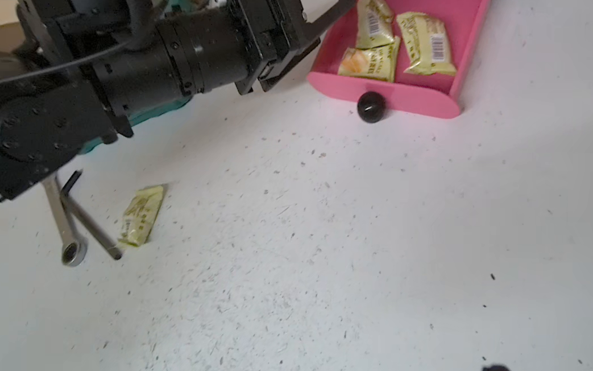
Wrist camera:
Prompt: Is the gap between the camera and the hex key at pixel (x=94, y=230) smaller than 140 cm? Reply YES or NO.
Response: YES

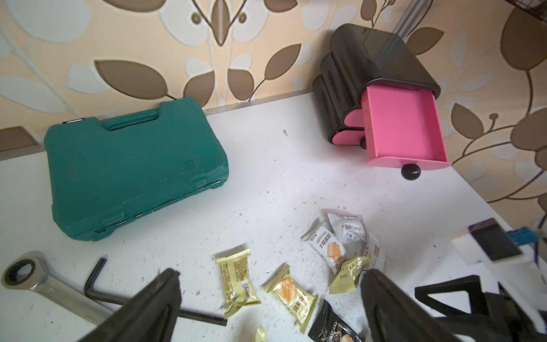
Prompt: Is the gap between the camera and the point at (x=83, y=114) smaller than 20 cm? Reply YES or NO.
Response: NO

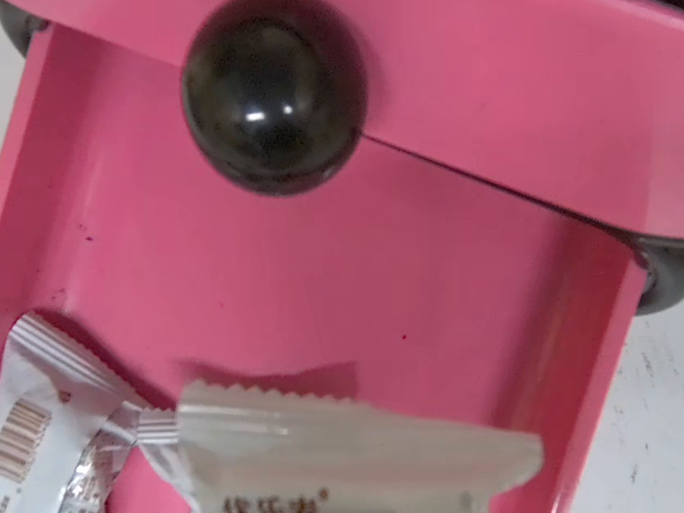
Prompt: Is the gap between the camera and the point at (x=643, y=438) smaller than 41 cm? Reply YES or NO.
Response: YES

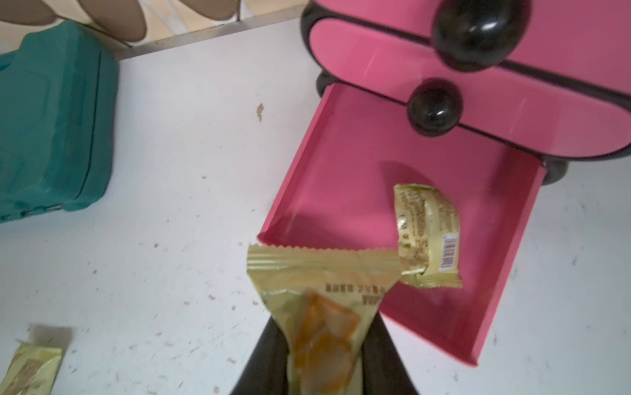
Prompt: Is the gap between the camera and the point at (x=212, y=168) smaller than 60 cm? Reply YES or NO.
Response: YES

